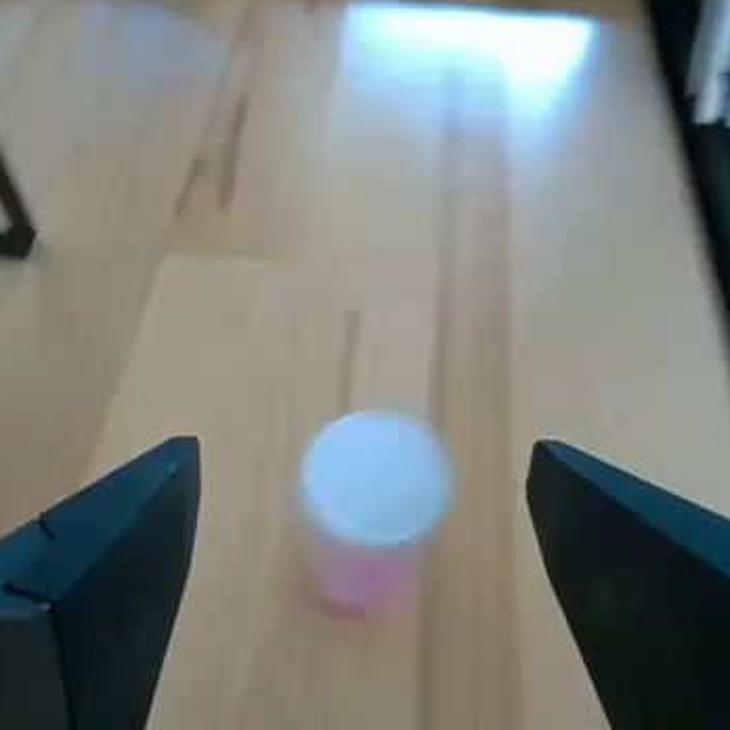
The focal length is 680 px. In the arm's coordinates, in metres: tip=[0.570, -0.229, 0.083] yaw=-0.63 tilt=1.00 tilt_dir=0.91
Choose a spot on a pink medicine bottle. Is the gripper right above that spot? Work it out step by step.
Pink medicine bottle: pixel (366, 525)
Where the gripper would land: (356, 519)
Error right in the picture ≈ 0.001 m
Error up in the picture ≈ -0.002 m
Picture right, in the arm's axes = (cos(yaw), sin(yaw)) = (cos(-0.63), sin(-0.63)) = (0.808, -0.589)
Picture up, in the arm's axes = (-sin(yaw), cos(yaw)) = (0.589, 0.808)
Move = error right · picture right + error up · picture up = 0.001 · (0.808, -0.589) + (-0.002) · (0.589, 0.808) = (0.000, -0.002) m
Goal = tip + move = (0.570, -0.229) + (0.000, -0.002) = (0.570, -0.231) m
Distance to move = √(0.000² + (-0.002)²) = 0.002 m
Lined up (within 0.02 m)? 0.002 < 0.02, so yes
